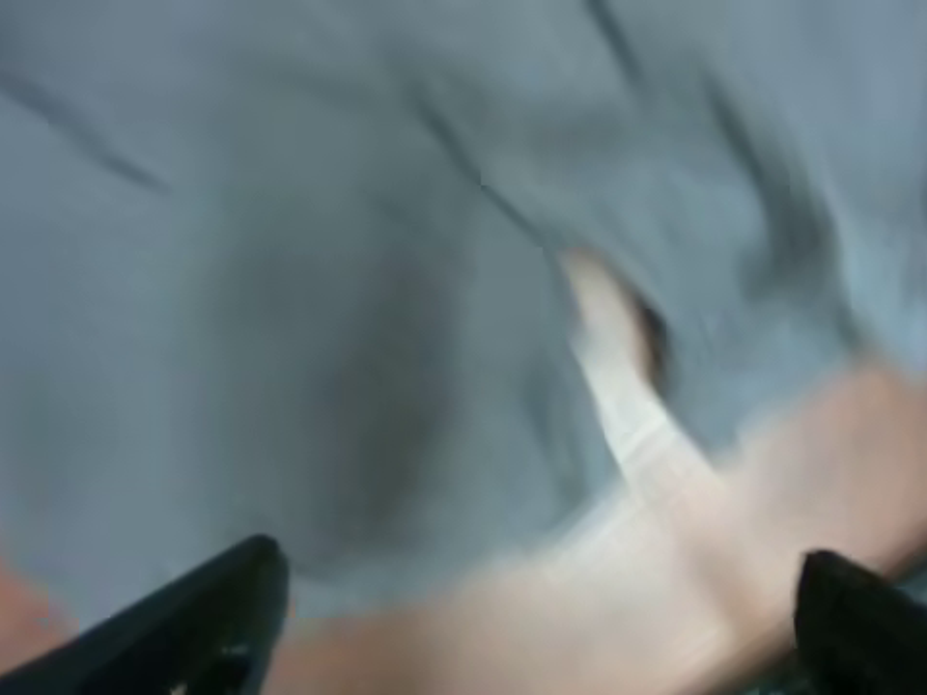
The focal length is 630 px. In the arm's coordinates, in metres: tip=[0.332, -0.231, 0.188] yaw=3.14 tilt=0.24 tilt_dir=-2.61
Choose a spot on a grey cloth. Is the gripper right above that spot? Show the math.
Grey cloth: at (265, 192)
Spot straight below the gripper: (450, 281)
Offset right in the picture ≈ -0.072 m
Offset up in the picture ≈ 0.040 m
Picture right, in the arm's axes = (cos(yaw), sin(yaw)) = (cos(3.14), sin(3.14)) = (-1.000, 0.002)
Picture up, in the arm's axes = (-sin(yaw), cos(yaw)) = (-0.002, -1.000)
Move = offset right × picture right + offset up × picture up = -0.072 × (-1.000, 0.002) + 0.040 × (-0.002, -1.000) = (0.072, -0.040) m
Goal = tip + move = (0.332, -0.231) + (0.072, -0.040) = (0.404, -0.271) m
Distance to move = √(0.072² + (-0.040)²) = 0.082 m
Lined up (within 0.02 m)? 0.082 ≥ 0.02, so no
